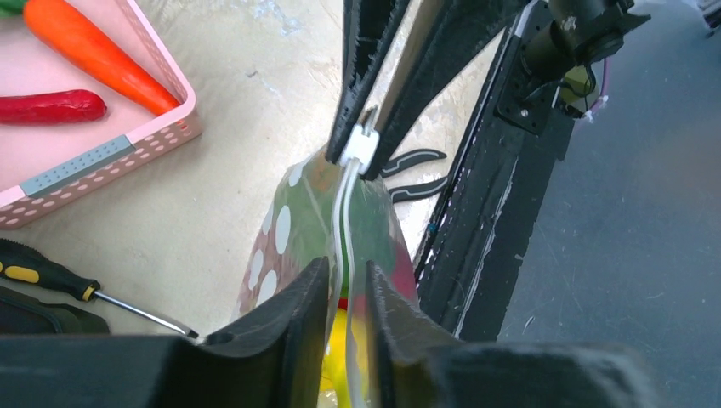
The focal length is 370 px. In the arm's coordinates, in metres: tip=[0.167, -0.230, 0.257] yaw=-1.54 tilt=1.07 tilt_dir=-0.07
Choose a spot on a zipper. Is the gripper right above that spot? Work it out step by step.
Zipper: pixel (340, 213)
Where the gripper would land: (347, 266)
Offset right in the picture ≈ -0.006 m
Offset up in the picture ≈ 0.017 m
Picture right, in the arm's axes = (cos(yaw), sin(yaw)) = (cos(-1.54), sin(-1.54)) = (0.031, -1.000)
Picture up, in the arm's axes = (-sin(yaw), cos(yaw)) = (1.000, 0.031)
Move = offset right × picture right + offset up × picture up = -0.006 × (0.031, -1.000) + 0.017 × (1.000, 0.031) = (0.017, 0.007) m
Target = tip + move = (0.167, -0.230) + (0.017, 0.007) = (0.184, -0.223) m
Distance to move = √(0.017² + 0.007²) = 0.018 m
Lined up (within 0.02 m)? 0.018 < 0.02, so yes
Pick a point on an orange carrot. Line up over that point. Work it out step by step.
Orange carrot: pixel (93, 51)
Where the gripper would land: (347, 266)
Offset right in the picture ≈ -0.217 m
Offset up in the picture ≈ 0.209 m
Picture right, in the arm's axes = (cos(yaw), sin(yaw)) = (cos(-1.54), sin(-1.54)) = (0.031, -1.000)
Picture up, in the arm's axes = (-sin(yaw), cos(yaw)) = (1.000, 0.031)
Move = offset right × picture right + offset up × picture up = -0.217 × (0.031, -1.000) + 0.209 × (1.000, 0.031) = (0.202, 0.223) m
Target = tip + move = (0.167, -0.230) + (0.202, 0.223) = (0.369, -0.007) m
Distance to move = √(0.202² + 0.223²) = 0.301 m
Lined up to begin with (within 0.02 m)? 0.301 ≥ 0.02, so no
